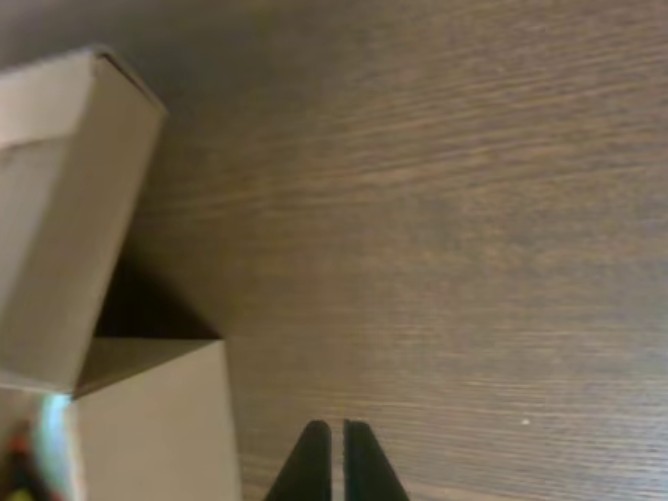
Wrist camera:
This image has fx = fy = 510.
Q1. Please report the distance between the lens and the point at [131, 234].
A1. 30.5 cm

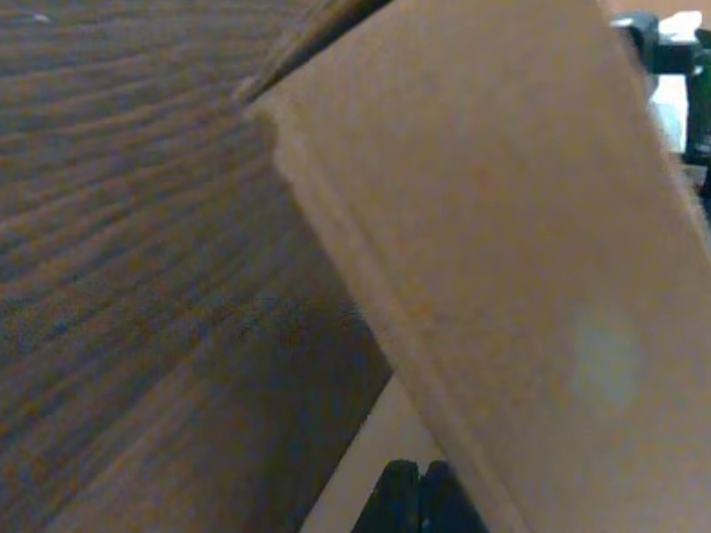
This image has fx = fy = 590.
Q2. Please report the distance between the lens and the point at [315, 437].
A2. 17.9 cm

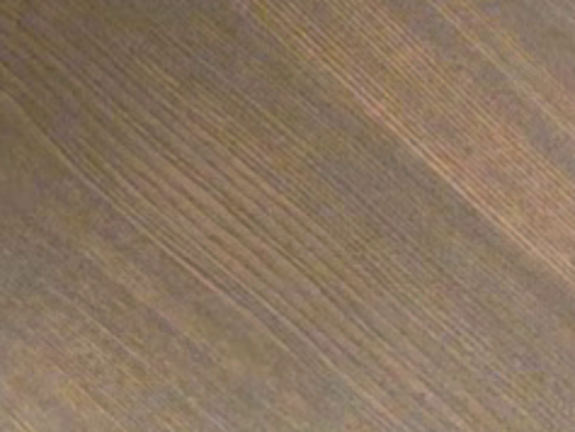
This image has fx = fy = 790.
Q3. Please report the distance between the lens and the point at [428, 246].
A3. 37.0 cm

